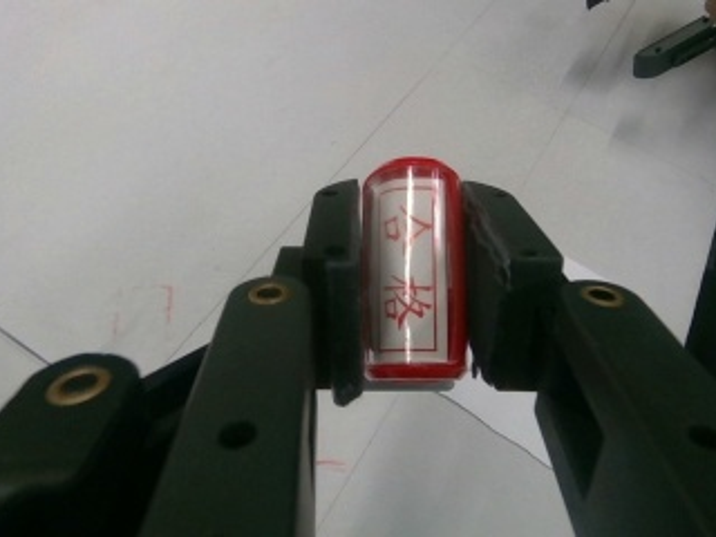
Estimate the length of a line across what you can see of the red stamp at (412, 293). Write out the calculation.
Actual size ~ 4.9 cm
Edges: (412, 157), (412, 385)
Size in pixels = 385 - 157 = 228 px
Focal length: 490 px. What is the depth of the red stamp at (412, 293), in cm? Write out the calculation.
Depth = focal length * actual size / size in pixels = 490 * 4.9 / 228 = 10.5 cm
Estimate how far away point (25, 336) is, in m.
0.208
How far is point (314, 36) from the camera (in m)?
0.329
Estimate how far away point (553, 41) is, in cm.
36.0
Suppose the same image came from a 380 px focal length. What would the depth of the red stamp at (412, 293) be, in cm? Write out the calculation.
Depth = focal length * actual size / size in pixels = 380 * 4.9 / 228 = 8.2 cm
